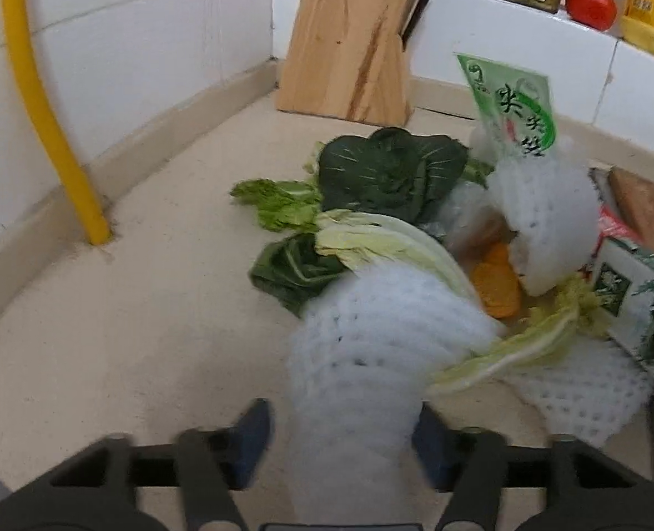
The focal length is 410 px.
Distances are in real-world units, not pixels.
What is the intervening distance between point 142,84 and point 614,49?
547 mm

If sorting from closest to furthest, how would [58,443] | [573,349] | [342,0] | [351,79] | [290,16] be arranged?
[58,443] < [573,349] < [342,0] < [351,79] < [290,16]

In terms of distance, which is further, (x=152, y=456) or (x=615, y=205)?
(x=615, y=205)

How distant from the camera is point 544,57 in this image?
432 millimetres

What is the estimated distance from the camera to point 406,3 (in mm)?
373

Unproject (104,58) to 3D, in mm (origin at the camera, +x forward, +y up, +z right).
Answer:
(287, 183, -190)

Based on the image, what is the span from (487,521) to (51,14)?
36.9 cm

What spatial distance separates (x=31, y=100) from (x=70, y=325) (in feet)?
0.522

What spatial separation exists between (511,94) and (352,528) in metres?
0.213

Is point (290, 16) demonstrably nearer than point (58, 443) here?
No

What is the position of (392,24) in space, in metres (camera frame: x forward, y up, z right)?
(0.390, 0.263, 0.068)

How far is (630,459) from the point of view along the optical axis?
0.553 feet

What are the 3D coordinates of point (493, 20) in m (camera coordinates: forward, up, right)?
(0.430, 0.318, 0.205)

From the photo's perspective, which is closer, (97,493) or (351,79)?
(97,493)

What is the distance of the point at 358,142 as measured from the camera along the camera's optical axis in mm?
304

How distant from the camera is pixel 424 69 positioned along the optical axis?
50.6cm

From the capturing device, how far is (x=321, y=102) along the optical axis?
0.478 metres

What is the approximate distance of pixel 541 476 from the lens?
0.249 feet

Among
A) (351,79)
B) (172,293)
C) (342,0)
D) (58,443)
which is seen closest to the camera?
(58,443)

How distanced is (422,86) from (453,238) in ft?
1.110

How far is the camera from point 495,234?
253 mm

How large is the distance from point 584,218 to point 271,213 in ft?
0.706

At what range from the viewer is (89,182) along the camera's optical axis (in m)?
0.304
